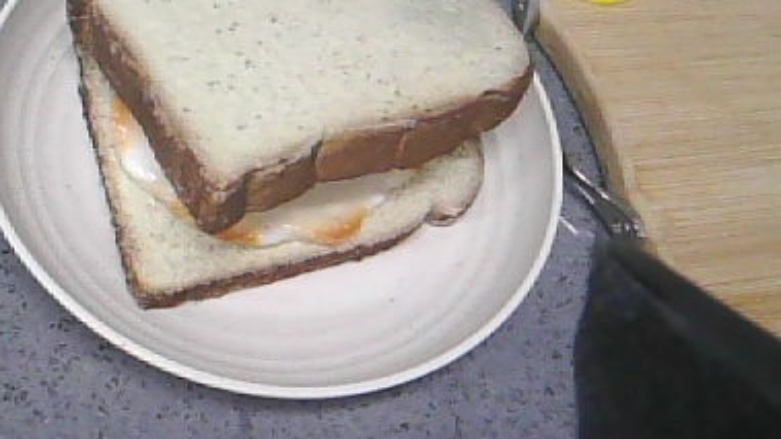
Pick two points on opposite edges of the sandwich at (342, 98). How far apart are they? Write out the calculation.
Physical size ≈ 14.7 cm
Opposite edges: (95, 148), (527, 61)
Size in pixels = √((527 - 95)² + (148 - 61)²) = 441 px
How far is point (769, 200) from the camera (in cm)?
37.2
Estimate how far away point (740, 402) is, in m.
0.08
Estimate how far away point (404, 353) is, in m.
0.31
